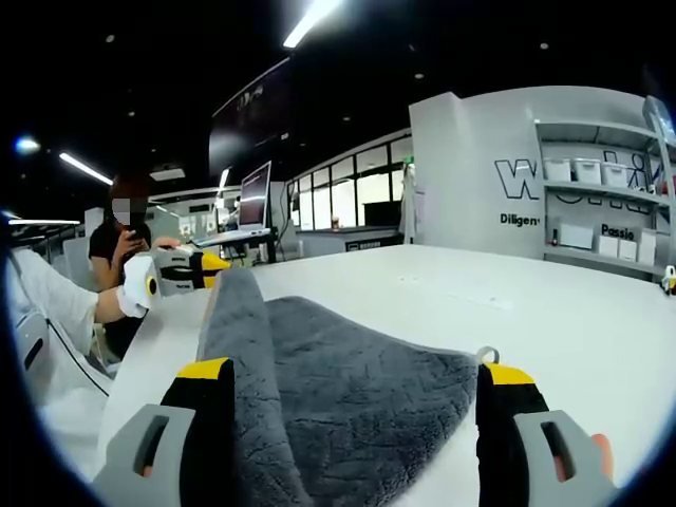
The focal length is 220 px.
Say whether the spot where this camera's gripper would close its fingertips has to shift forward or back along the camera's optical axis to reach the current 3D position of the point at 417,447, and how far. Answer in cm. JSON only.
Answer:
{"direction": "back", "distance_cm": 2.7}

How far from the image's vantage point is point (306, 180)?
5782 mm

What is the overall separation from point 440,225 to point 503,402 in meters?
2.825

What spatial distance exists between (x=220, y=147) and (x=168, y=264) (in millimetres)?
803

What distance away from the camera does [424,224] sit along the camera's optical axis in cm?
277.2

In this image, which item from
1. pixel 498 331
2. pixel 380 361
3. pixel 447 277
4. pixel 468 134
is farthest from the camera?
pixel 468 134

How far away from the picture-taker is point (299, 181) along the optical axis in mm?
5805

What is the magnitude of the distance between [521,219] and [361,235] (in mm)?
1888

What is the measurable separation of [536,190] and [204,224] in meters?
6.468

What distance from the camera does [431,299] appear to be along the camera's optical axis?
40.8 centimetres

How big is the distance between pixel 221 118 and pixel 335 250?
1.938m

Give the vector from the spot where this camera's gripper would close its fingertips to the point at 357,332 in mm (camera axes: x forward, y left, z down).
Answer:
(145, 3, 30)

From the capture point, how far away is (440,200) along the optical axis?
2553 mm

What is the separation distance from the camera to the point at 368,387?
168 millimetres

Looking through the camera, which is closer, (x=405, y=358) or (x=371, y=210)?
(x=405, y=358)

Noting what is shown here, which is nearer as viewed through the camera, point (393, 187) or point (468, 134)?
point (468, 134)

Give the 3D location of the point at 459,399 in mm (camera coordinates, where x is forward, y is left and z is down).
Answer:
(135, -84, 105)

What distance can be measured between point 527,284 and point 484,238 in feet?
7.233

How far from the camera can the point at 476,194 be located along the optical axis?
224.9 cm

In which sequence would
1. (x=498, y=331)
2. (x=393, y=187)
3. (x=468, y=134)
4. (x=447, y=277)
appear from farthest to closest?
(x=393, y=187) → (x=468, y=134) → (x=447, y=277) → (x=498, y=331)

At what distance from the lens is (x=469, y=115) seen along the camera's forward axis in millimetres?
2051

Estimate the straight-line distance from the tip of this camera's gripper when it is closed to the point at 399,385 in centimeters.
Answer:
6.8

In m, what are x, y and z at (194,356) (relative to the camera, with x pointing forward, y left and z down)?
(0.220, 0.203, 0.120)

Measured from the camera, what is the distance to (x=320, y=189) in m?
5.588

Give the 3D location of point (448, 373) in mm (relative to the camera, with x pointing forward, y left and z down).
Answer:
(168, -86, 97)

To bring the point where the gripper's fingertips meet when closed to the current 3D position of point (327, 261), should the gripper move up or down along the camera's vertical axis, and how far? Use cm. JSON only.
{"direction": "up", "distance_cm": 6.6}
